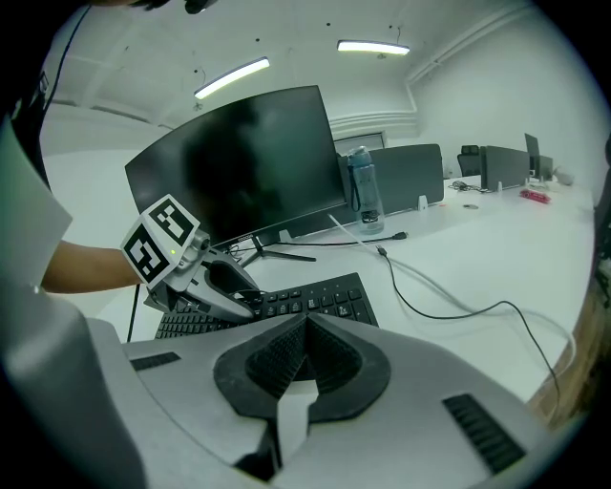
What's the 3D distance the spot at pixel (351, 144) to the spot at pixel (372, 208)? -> 370.5 cm.
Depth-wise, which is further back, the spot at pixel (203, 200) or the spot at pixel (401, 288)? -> The spot at pixel (203, 200).
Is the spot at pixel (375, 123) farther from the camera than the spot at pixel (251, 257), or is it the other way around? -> The spot at pixel (375, 123).
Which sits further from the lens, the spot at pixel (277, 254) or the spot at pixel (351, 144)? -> The spot at pixel (351, 144).
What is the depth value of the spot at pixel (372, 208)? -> 39.0 cm.
